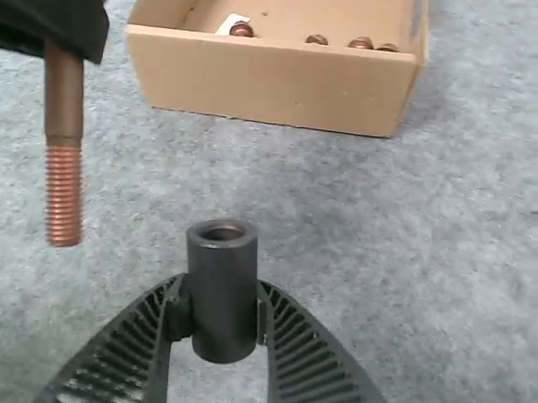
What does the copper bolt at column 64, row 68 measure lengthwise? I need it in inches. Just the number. 2.0
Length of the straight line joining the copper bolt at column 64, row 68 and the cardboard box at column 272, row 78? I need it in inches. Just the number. 7.3
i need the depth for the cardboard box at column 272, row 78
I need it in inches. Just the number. 10.9
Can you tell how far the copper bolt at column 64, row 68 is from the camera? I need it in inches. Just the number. 4.4
